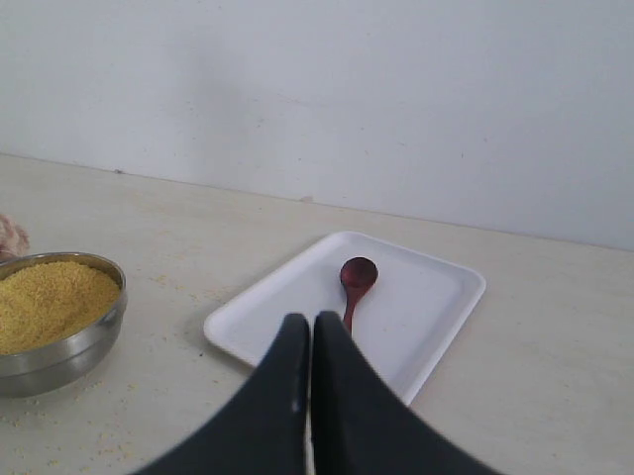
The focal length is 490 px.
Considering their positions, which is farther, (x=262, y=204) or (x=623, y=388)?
(x=262, y=204)

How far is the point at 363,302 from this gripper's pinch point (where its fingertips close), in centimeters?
38.9

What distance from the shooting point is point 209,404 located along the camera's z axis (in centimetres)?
37.8

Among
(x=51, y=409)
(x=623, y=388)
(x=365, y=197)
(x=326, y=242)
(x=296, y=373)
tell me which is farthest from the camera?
(x=365, y=197)

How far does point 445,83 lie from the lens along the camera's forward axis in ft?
1.94

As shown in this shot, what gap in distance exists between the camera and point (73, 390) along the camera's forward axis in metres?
0.39

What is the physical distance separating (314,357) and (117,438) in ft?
1.03

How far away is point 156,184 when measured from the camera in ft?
2.55

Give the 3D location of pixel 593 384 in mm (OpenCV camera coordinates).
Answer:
(231, 140, 409)

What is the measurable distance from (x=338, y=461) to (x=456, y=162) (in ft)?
1.99

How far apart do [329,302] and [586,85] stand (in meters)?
0.37

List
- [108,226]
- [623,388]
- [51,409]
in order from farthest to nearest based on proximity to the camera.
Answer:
[108,226], [623,388], [51,409]

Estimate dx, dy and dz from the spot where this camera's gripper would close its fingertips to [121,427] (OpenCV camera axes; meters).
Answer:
(-0.140, 0.121, 0.237)

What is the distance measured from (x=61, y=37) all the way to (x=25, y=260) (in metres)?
0.43

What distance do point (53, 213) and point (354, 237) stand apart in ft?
1.34

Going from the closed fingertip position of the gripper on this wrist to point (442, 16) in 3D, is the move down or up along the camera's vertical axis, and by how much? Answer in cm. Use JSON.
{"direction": "up", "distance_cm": 25.9}

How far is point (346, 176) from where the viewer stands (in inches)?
27.18

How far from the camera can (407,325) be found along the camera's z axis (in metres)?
0.47

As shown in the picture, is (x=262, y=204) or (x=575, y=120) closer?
(x=575, y=120)

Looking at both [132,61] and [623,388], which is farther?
[132,61]

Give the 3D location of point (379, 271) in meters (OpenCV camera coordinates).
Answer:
(0.074, 0.063, 0.556)

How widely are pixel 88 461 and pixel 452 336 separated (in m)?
0.30

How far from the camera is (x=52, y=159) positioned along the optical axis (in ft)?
2.75

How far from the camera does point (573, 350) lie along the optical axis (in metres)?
0.45

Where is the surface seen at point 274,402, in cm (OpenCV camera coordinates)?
(-0.6, 2.9, 7.7)

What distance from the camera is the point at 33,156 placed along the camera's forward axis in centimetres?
85.0

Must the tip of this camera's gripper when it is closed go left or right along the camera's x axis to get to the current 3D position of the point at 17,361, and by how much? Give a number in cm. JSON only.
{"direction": "left", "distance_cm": 19.8}
